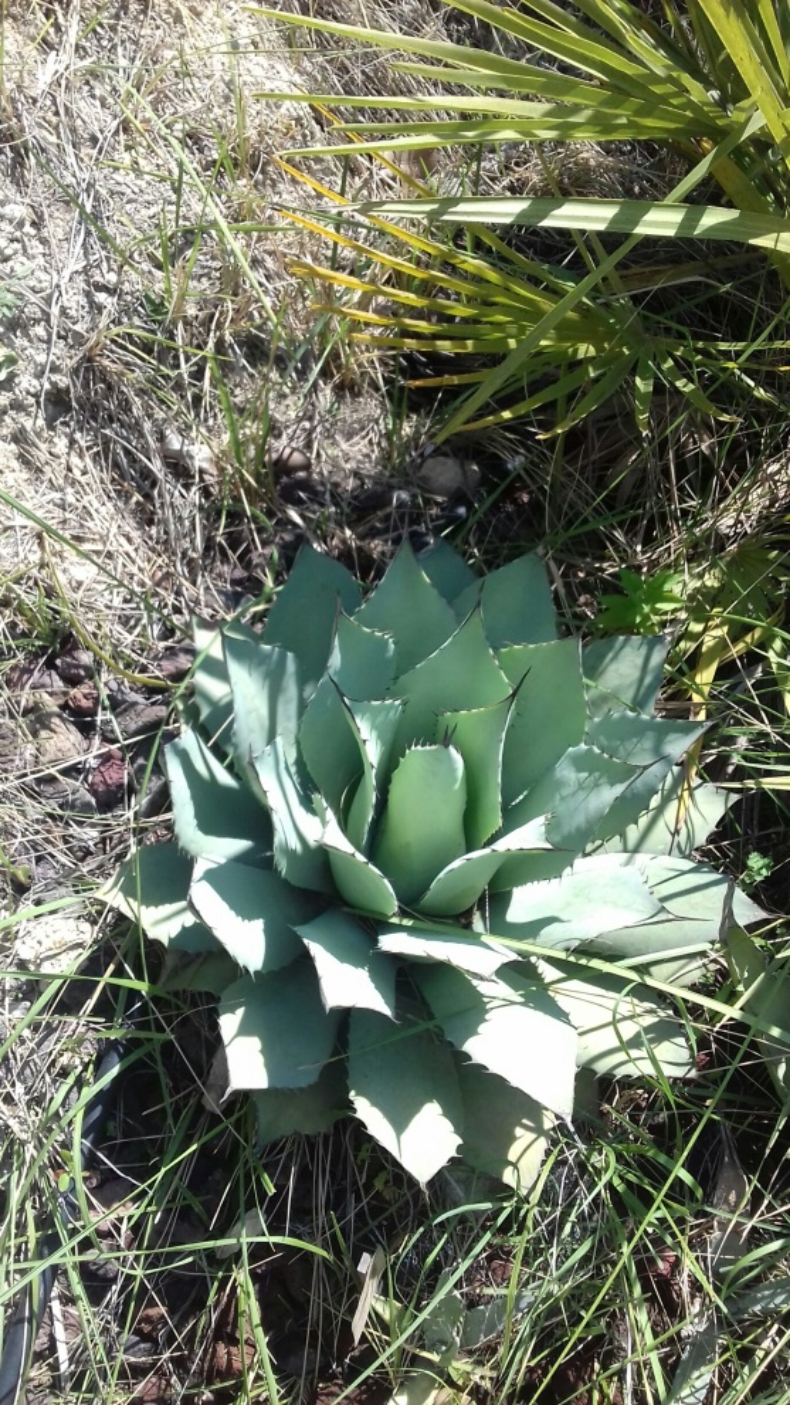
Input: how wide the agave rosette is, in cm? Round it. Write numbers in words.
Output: forty-six centimetres
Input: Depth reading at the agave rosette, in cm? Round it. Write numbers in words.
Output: ninety-four centimetres
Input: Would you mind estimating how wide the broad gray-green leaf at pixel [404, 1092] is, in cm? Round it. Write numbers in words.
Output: seven centimetres
